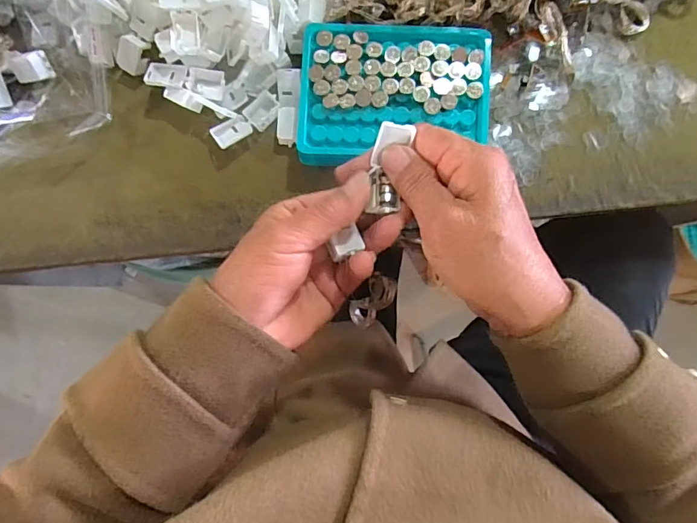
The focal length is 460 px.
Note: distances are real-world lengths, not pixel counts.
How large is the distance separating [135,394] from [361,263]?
0.135 metres

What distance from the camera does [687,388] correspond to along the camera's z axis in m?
0.228

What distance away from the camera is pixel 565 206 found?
33.4 cm

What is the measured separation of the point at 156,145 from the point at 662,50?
0.383 metres

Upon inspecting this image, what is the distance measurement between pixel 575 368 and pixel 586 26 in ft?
0.837

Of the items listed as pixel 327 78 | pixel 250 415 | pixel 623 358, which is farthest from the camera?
pixel 327 78

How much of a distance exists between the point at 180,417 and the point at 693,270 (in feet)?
2.743

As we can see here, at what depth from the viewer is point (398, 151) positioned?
0.254 m

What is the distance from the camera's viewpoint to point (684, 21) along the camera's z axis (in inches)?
13.25

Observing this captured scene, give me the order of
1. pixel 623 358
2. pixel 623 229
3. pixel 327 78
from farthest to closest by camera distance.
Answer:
pixel 623 229, pixel 327 78, pixel 623 358

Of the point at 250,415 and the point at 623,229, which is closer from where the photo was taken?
the point at 250,415

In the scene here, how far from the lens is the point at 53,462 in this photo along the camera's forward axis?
22.8 centimetres

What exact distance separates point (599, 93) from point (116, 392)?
375 mm

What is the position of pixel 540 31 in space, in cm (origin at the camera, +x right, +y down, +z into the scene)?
(13.3, -15.9, 31.7)

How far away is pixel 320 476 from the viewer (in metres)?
0.200

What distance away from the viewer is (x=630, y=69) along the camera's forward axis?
33.6 centimetres

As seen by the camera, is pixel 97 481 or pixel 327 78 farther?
pixel 327 78

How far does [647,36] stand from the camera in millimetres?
337

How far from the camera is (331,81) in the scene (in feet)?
1.029

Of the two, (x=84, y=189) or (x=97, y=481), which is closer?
(x=97, y=481)

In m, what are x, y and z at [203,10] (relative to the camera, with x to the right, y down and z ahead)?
(-0.100, -0.173, 0.315)

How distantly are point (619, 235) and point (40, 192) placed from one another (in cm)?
46.3

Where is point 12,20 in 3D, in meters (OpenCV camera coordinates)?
(-0.248, -0.178, 0.337)
